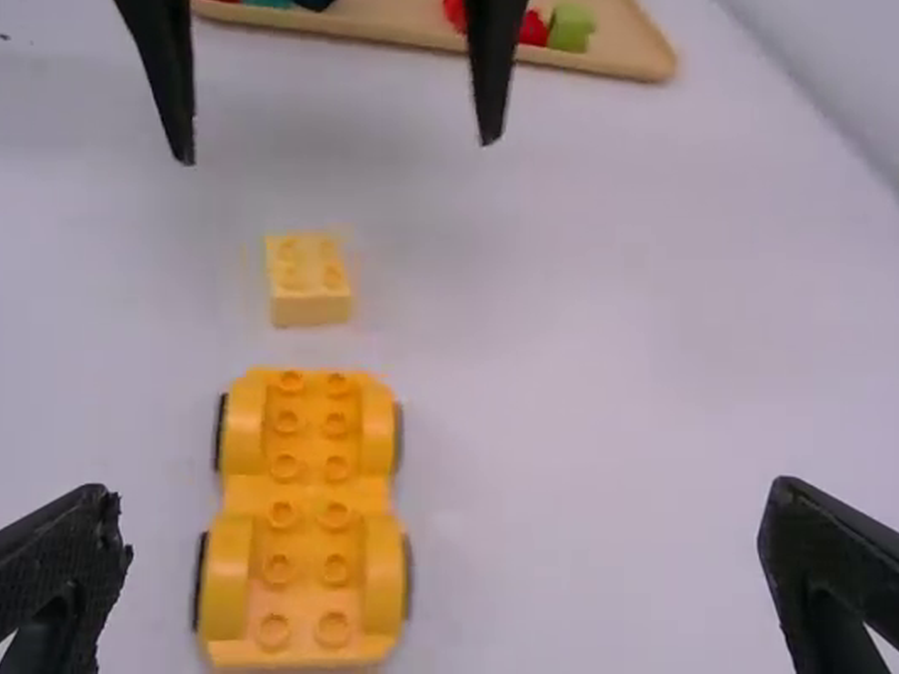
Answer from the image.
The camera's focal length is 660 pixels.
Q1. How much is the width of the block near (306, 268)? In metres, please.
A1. 0.031 m

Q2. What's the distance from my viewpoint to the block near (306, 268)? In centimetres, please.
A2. 26.9 cm

